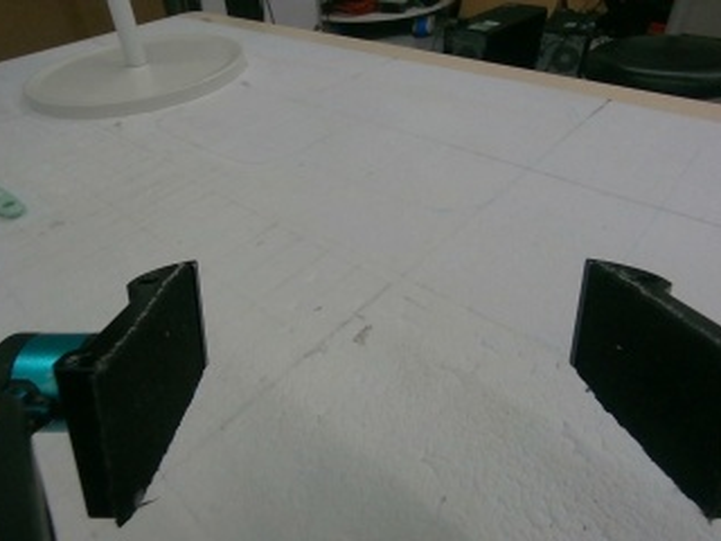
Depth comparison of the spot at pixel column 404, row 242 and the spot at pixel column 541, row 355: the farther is the spot at pixel column 404, row 242.
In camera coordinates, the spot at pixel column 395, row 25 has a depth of 236.7 centimetres.
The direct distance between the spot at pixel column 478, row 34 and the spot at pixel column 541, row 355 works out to 156.5 centimetres.
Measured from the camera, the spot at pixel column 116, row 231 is 26.6 centimetres away.
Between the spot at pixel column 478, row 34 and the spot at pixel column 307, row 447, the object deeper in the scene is the spot at pixel column 478, row 34.
